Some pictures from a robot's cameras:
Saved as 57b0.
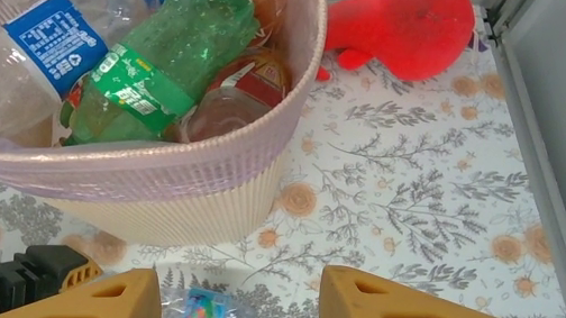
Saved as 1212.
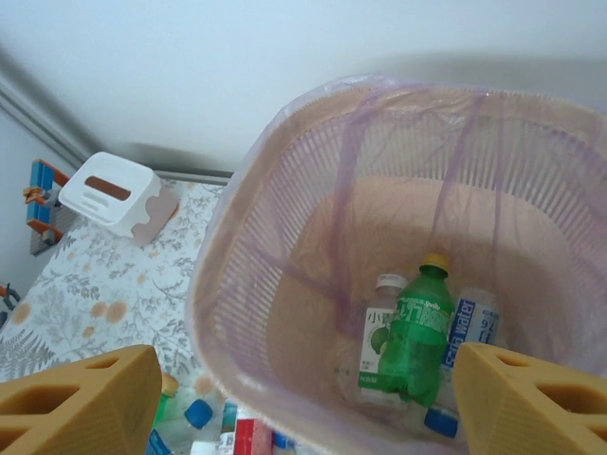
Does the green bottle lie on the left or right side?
right

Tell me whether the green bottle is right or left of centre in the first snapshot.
left

